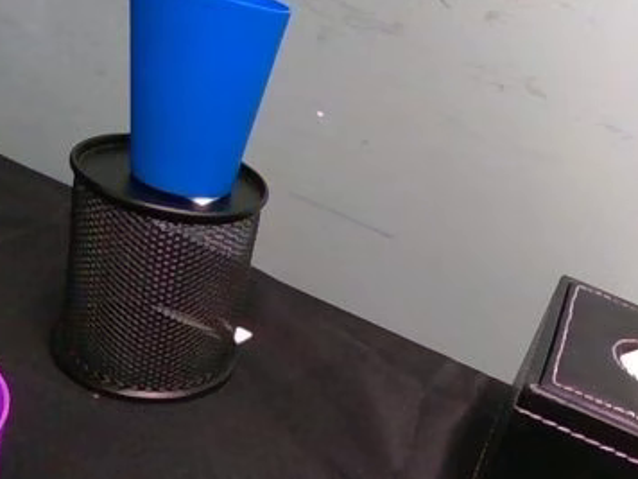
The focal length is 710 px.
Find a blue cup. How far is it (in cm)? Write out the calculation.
Pixel: (206, 34)
Edge pixels: (131, 65), (258, 107)
Apparent size = √((258 − 131)² + (107 − 65)²) = 134 px
Physical size ≈ 5.1 cm
Distance from the camera = focal length × physical size / apparent size = 710 × 5.1 / 134 = 27.0 cm
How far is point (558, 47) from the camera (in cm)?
60.0
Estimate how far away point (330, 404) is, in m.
0.37
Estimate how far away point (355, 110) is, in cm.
68.4
